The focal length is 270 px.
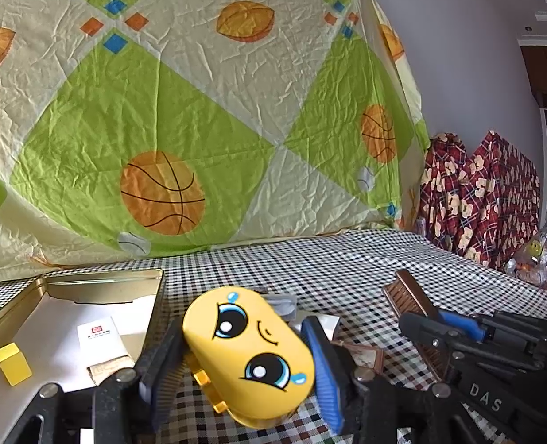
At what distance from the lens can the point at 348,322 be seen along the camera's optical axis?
0.929ft

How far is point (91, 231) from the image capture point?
1.365ft

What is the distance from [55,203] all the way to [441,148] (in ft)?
3.593

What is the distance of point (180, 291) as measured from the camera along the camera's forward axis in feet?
1.177

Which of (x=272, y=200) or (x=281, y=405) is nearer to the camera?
(x=281, y=405)

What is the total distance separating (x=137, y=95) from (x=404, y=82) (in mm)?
721

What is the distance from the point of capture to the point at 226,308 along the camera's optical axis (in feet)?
0.346

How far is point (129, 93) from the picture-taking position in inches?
15.45

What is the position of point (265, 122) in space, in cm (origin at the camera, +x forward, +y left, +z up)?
(52.1, 1.2, 20.1)

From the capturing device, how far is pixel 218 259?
0.493 m

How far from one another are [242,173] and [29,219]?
16.84 inches

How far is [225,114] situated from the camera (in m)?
0.481

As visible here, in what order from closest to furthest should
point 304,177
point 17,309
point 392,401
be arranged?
1. point 392,401
2. point 17,309
3. point 304,177

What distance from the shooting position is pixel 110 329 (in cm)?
20.4

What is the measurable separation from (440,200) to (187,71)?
2.547 ft

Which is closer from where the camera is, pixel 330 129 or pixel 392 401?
pixel 392 401

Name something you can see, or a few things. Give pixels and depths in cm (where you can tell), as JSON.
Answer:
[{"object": "white card", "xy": [100, 336], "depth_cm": 19.0}, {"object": "yellow cartoon-face case", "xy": [250, 352], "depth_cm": 9.1}, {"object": "yellow block", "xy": [12, 363]}]

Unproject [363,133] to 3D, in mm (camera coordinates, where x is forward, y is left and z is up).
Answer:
(636, -231, 227)
